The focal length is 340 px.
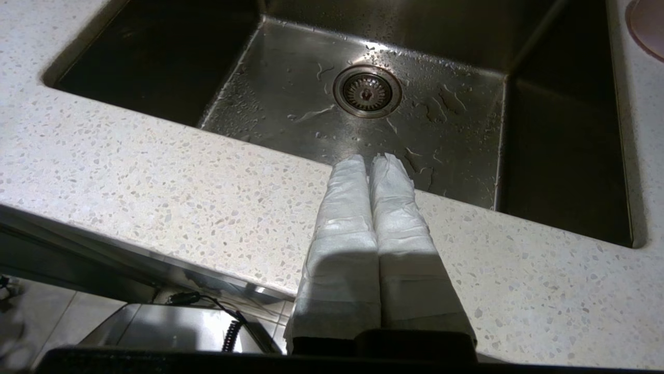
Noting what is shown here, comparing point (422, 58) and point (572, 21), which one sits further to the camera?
point (422, 58)

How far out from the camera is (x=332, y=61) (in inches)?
24.16

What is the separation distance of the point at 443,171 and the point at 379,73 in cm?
22.1

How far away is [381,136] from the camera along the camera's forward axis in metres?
0.542

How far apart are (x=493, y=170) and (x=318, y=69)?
13.54 inches

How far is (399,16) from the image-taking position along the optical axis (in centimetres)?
57.6

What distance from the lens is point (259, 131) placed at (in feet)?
1.783

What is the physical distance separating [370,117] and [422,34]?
184 mm

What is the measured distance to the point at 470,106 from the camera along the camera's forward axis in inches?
22.47

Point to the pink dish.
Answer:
(648, 21)

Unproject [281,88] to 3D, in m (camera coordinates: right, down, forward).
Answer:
(-0.091, -0.177, 0.586)

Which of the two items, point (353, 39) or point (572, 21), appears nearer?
point (572, 21)

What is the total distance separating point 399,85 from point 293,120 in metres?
0.199

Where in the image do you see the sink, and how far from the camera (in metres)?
(290,93), 0.581 metres

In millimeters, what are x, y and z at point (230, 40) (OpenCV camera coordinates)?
(-177, -253, 567)

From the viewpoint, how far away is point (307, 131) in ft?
1.791

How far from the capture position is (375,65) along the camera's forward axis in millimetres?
611

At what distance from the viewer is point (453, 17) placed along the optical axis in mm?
553
